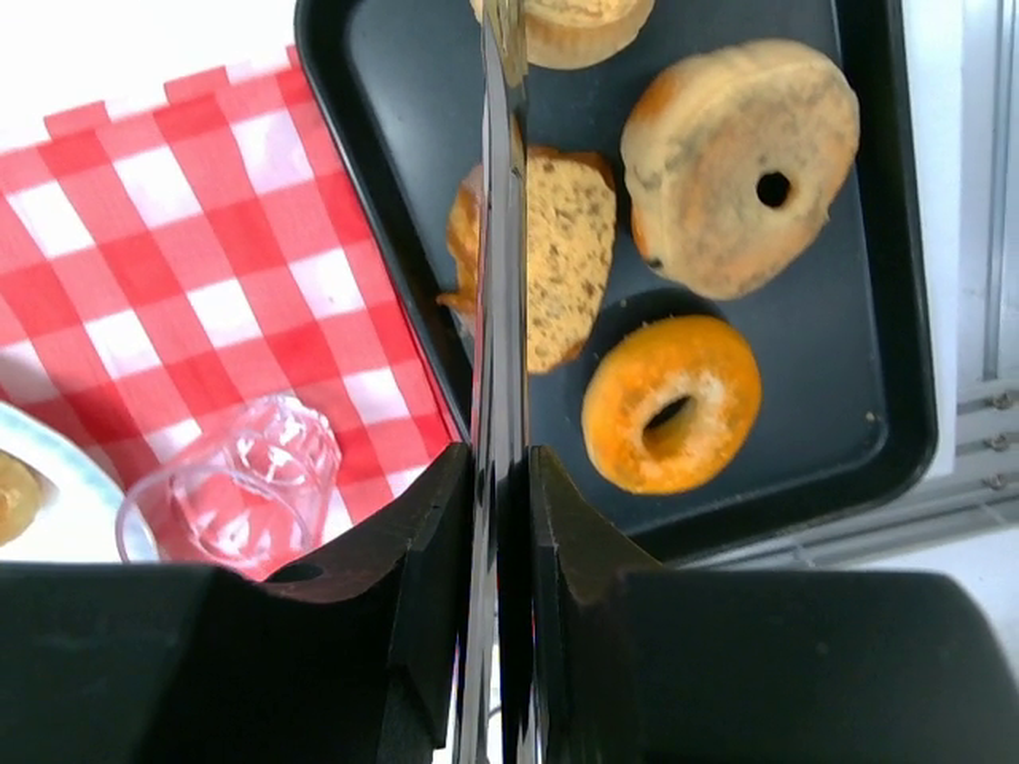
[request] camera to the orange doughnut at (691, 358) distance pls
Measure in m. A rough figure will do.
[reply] 0.30 meters
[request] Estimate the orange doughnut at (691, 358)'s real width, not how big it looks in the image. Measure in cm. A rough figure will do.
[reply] 10 centimeters
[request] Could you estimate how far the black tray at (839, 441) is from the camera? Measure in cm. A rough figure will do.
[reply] 36 centimeters
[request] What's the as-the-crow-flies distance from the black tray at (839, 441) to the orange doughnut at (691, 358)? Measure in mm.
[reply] 128 millimeters
